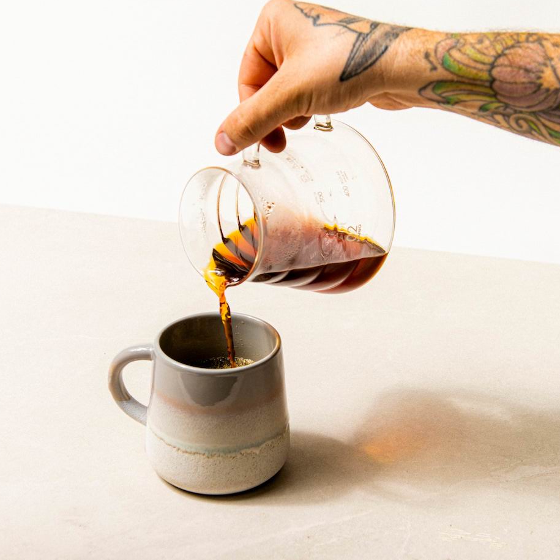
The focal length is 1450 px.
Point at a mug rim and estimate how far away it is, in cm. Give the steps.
Position in the image: (216, 371)
Edges: (153, 347), (280, 344)
Size in pixels = sqrt((280 - 153)^2 + (347 - 344)^2) = 127 px
Actual size ≈ 7.7 cm
Depth = focal length * actual size / size in pixels = 1450 * 7.7 / 127 = 87.9 cm
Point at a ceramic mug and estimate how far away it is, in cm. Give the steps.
Position in the image: (211, 405)
Edges: (178, 321), (244, 489)
Size in pixels = sqrt((244 - 178)^2 + (489 - 321)^2) = 180 px
Actual size ≈ 11.0 cm
Depth = focal length * actual size / size in pixels = 1450 * 11.0 / 180 = 88.6 cm
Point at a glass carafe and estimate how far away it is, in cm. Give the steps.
Position in the image: (292, 213)
Edges: (180, 233), (392, 196)
Size in pixels = sqrt((392 - 180)^2 + (233 - 196)^2) = 215 px
Actual size ≈ 13.8 cm
Depth = focal length * actual size / size in pixels = 1450 * 13.8 / 215 = 93.1 cm
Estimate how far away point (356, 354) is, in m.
1.082
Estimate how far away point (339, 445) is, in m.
0.956
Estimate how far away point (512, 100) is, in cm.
91.9
